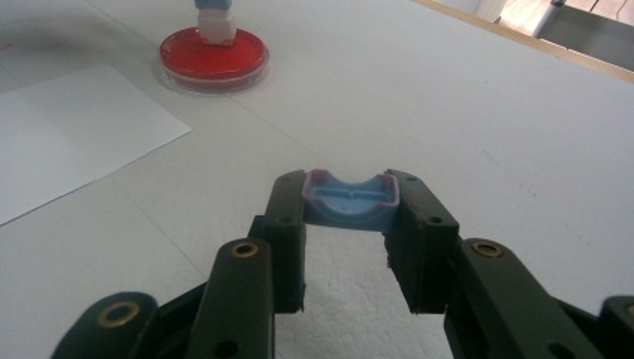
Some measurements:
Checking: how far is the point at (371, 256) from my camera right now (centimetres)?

15.2 cm

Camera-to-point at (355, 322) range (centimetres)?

13.1 cm

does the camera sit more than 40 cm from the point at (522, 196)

no

